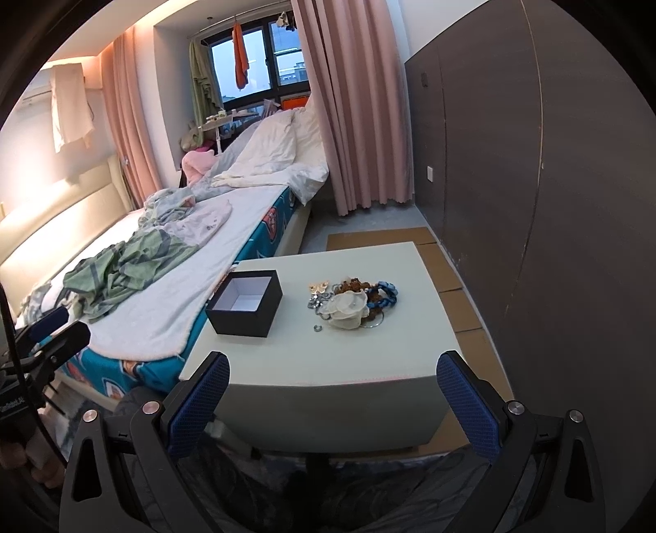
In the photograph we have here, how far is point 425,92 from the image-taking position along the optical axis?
1107mm

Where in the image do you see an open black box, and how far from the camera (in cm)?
[246, 303], 49.0 cm

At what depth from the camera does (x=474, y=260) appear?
961 mm

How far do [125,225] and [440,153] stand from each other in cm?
235.0

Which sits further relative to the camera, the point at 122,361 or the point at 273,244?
the point at 273,244

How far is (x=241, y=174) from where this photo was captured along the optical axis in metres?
1.44

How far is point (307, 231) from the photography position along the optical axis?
1.80 metres

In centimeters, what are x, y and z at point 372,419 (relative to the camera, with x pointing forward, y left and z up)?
(37.9, -7.0, -23.2)

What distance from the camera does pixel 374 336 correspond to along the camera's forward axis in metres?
0.38

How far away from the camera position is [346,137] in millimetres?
1566

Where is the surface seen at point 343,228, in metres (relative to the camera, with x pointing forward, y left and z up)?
(1.750, -0.087, 0.372)

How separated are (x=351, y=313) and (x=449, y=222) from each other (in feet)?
3.62

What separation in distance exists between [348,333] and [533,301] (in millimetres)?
568

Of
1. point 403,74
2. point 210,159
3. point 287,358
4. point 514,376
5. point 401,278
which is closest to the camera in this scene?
point 287,358

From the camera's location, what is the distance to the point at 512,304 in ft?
2.19

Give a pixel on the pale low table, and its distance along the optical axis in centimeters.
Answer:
[348,357], 35.3 centimeters

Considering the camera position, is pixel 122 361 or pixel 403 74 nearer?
pixel 122 361

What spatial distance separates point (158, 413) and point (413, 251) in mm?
560

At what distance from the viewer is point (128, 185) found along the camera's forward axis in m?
1.85
